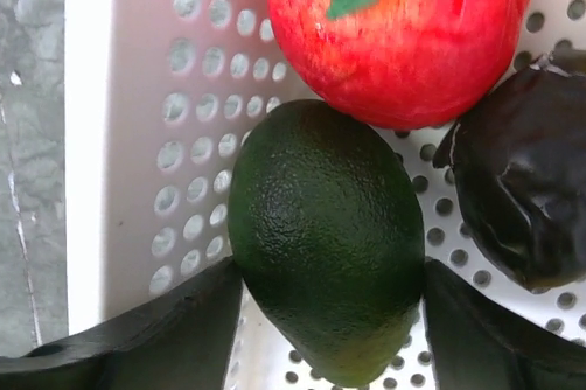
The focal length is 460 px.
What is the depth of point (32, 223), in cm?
20.8
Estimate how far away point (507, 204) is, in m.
0.112
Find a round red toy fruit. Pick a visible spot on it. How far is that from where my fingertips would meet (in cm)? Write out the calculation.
Where the fingertips would meet: at (330, 269), depth ≈ 14.9 cm
Round red toy fruit: at (398, 27), depth ≈ 9.0 cm
Forward = object depth - fingertip depth = 9.0 - 14.9 = -5.9 cm
Right of the fingertips ≈ 1.6 cm
Down from the fingertips ≈ -5.5 cm
Total distance = √(forward² + right² + down²) = √((-5.9)² + 1.6² + (-5.5)²) = 8.2 cm
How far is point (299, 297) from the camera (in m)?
0.123
